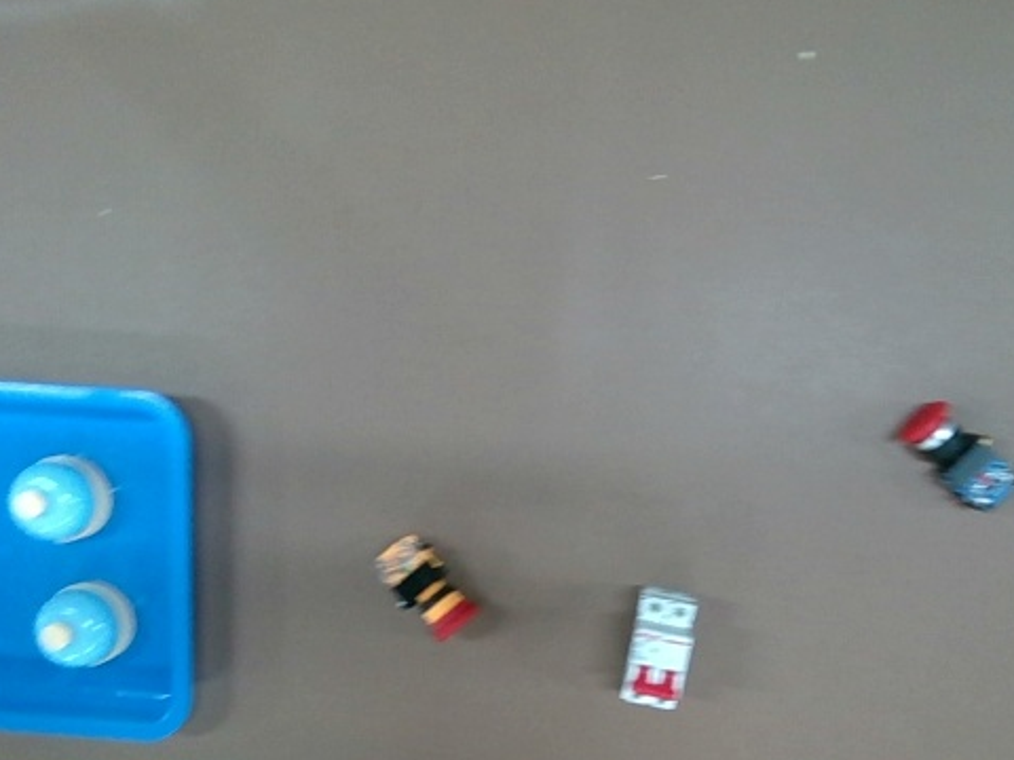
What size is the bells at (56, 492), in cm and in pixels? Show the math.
Actual span ≈ 6.2 cm
Edges: (40, 460), (79, 537)
Span in pixels = √((79 − 40)² + (537 − 460)²) = 86 px
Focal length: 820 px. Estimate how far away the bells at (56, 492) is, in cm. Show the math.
Distance = focal length × actual span / span in pixels = 820 × 6.2 / 86 = 59.1 cm
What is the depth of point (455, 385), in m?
0.591
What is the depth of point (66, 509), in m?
0.585
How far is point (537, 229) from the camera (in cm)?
57.4
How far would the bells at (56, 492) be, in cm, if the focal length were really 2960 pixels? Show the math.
Distance = focal length × actual span / span in pixels = 2960 × 6.2 / 86 = 213.4 cm
